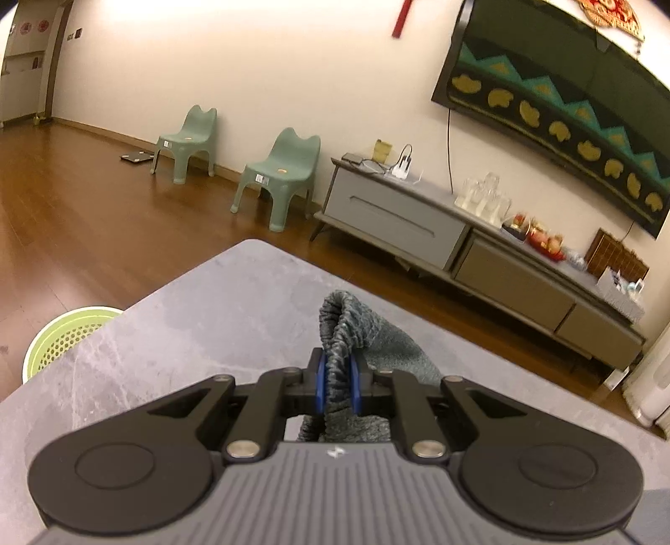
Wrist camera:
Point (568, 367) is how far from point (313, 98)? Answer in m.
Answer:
1.983 metres
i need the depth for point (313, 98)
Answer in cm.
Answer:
148.7 centimetres
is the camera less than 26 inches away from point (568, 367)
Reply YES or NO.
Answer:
NO
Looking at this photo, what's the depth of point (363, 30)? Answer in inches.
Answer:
48.0 inches
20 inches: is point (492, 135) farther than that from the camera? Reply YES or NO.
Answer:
YES
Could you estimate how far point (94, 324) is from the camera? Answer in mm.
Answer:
466 millimetres
